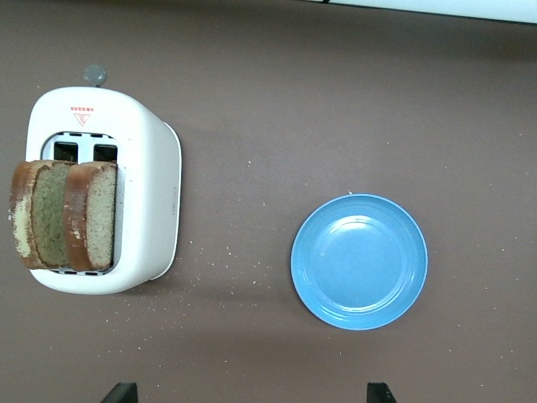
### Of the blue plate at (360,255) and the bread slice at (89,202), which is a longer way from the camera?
blue plate

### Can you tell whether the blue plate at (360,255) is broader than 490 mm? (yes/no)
no

